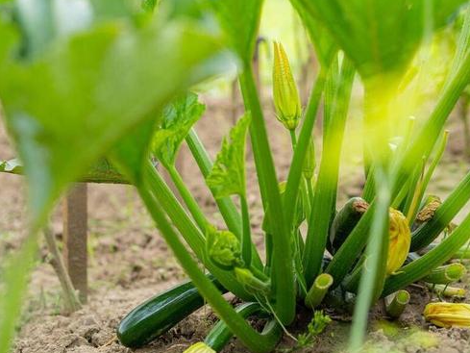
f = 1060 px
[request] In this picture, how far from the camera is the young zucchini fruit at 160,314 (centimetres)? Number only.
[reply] 136.6
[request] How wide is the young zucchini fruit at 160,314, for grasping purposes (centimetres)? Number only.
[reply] 4.7
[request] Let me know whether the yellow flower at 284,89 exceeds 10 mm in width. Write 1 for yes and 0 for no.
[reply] 1
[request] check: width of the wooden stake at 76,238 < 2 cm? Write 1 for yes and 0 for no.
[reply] 0
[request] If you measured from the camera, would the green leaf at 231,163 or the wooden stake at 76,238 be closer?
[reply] green leaf
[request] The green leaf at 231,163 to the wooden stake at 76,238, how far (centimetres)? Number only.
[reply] 76.0
